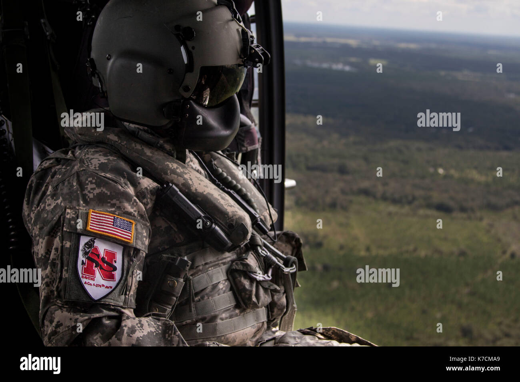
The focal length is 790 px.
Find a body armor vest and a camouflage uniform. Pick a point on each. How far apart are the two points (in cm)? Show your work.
Body armor vest: pixel (190, 260), depth ≈ 142.3 cm
Camouflage uniform: pixel (143, 252), depth ≈ 134.3 cm
Difference across the image ≈ 7.5 cm
Depth difference = 142.3 − 134.3 = 8.0 cm
Total distance = √(difference across the image² + depth difference²) = √(7.5² + 8.0²) = 11.0 cm
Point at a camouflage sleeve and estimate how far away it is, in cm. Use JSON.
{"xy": [90, 260], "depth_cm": 128.3}
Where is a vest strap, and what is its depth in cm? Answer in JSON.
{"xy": [223, 325], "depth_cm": 143.8}
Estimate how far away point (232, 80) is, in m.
1.476
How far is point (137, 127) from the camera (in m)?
1.460
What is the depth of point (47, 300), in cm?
128.5
